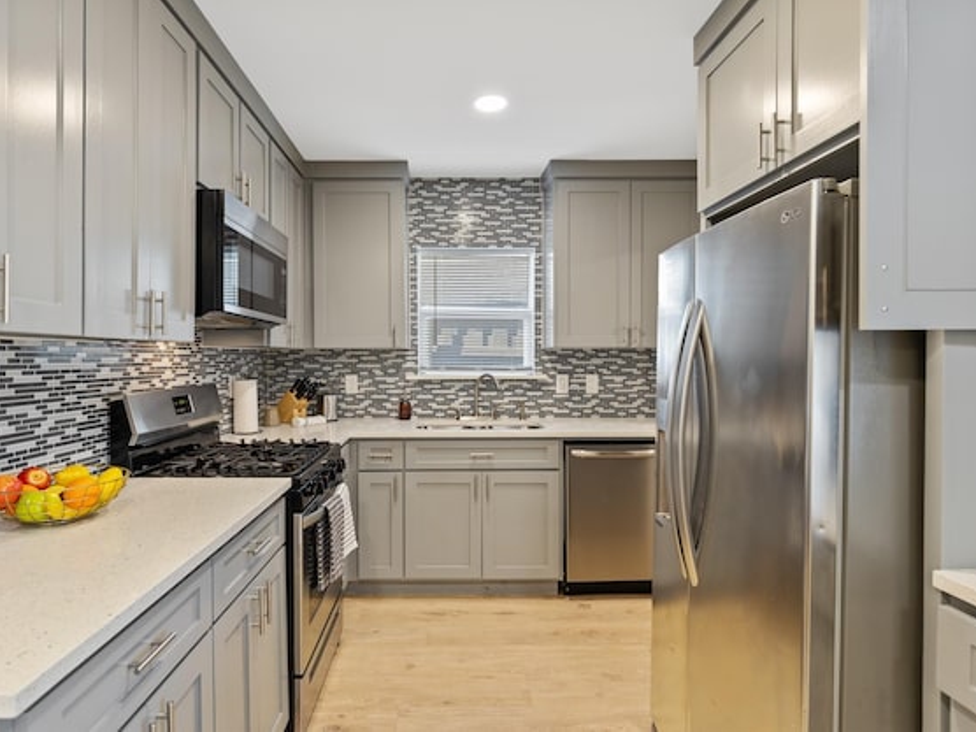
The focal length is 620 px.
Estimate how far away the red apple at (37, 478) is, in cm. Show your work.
Opposite edges: (19, 472), (52, 482)
Actual size ≈ 8.5 cm
Apparent size = √((52 − 19)² + (482 − 472)²) = 34 px
Distance from the camera = focal length × actual size ÷ apparent size = 620 × 8.5 ÷ 34 = 155.0 cm
